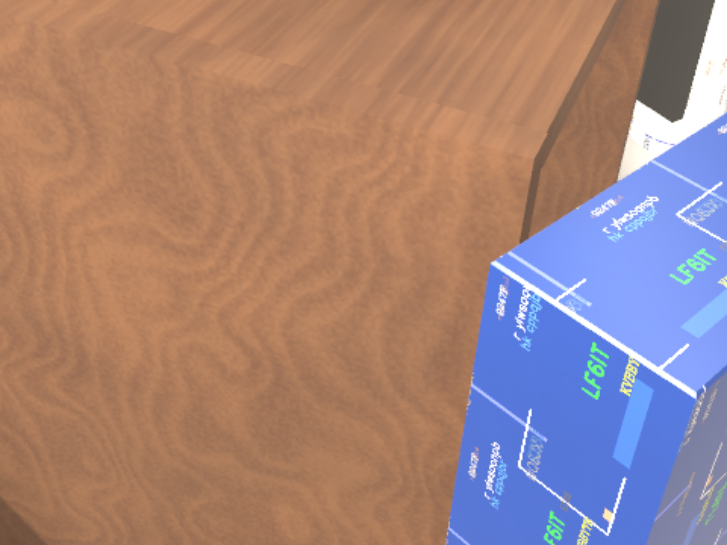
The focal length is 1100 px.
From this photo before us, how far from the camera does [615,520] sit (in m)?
0.249

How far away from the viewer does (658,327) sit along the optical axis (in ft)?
0.749

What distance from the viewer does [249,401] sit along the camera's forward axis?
0.382m

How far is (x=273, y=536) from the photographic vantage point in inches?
16.75

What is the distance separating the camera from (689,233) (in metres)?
0.254

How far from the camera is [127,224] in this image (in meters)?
0.352

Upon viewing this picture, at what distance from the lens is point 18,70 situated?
329 mm

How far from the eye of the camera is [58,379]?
418mm
